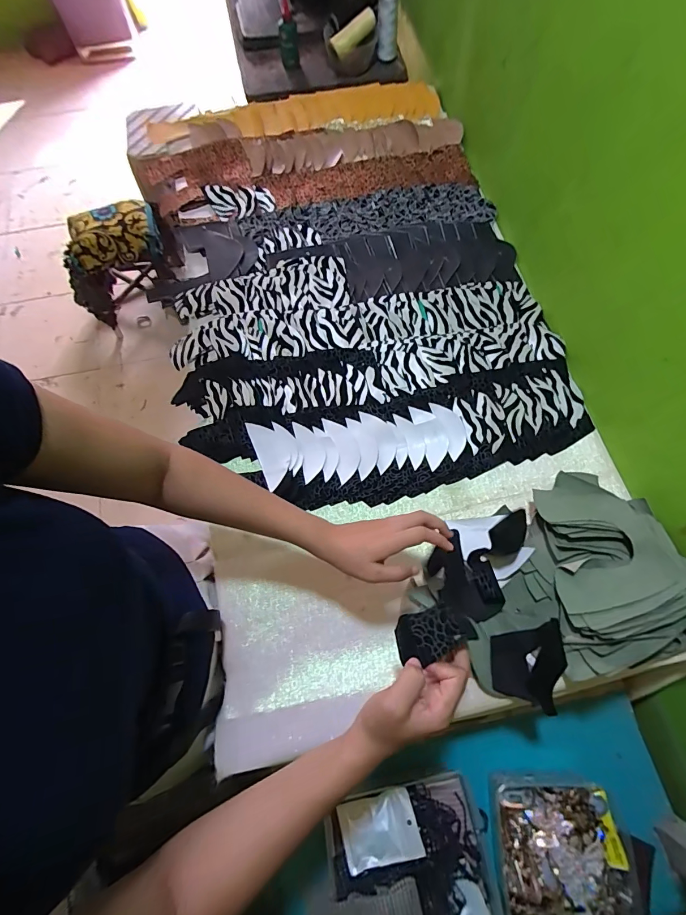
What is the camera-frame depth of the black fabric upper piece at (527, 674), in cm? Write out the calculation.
Edges: (551, 619), (551, 716)
Real span parallel to the image plane ≈ 11.7 cm
Span in the image = 716 - 619 = 97 px
Focal length ≈ 380 px
Distance from the camera = focal length × real span / span in the image = 380 × 11.7 / 97 = 45.8 cm
